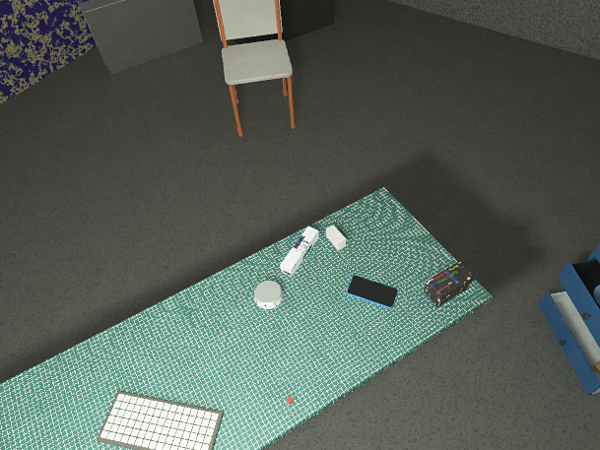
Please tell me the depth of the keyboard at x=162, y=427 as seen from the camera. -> 3.9 ft
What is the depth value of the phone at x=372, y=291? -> 4.6 ft
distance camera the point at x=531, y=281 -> 8.1 ft
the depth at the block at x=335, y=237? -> 4.9 ft
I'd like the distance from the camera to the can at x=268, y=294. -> 4.5 ft
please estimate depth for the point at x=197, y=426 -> 3.9 ft
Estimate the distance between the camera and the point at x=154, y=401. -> 4.0 ft
